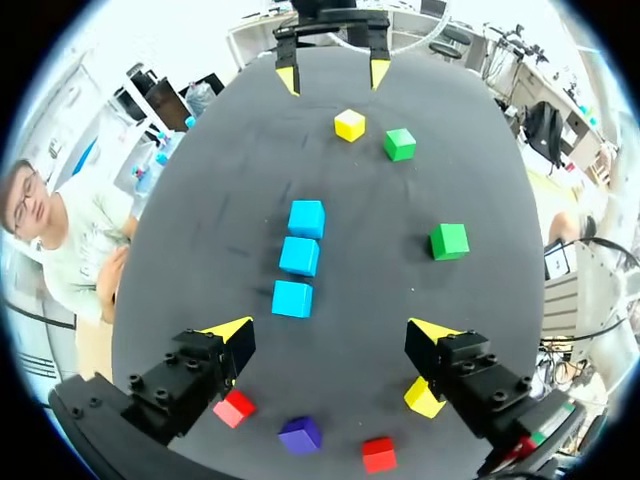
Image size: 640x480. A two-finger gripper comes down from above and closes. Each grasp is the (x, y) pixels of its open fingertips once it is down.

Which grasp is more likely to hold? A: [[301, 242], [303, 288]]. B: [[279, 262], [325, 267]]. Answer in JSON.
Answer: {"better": "B", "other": "blocked"}

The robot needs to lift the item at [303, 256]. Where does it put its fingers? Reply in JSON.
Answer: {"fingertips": [[278, 256], [328, 263]]}

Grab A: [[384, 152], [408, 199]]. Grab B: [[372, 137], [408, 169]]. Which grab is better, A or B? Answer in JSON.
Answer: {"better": "B", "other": "finger_hits_object"}

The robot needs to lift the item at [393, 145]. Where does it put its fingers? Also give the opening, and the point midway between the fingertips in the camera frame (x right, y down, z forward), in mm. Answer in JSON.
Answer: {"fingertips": [[375, 156], [418, 143]], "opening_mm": 70, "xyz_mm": [92, -126, 249]}

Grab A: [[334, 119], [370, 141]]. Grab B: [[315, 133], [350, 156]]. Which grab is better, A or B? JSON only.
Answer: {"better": "A", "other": "misses"}

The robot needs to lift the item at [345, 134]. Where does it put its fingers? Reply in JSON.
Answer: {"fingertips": [[330, 140], [369, 122]]}

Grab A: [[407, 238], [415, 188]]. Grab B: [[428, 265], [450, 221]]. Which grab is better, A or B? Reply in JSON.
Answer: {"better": "B", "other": "misses"}

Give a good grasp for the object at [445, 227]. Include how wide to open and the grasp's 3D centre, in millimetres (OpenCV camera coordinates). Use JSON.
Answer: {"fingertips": [[444, 275], [446, 218]], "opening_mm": 66, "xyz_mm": [125, 2, 202]}

